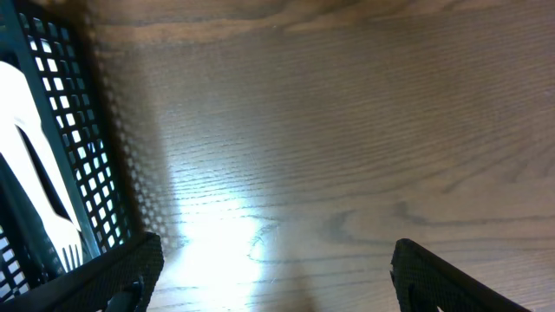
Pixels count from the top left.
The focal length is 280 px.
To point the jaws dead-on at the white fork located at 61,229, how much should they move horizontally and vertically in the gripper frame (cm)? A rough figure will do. Left 20 centimeters, down 10 centimeters.
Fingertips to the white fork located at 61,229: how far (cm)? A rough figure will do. 26 centimeters.
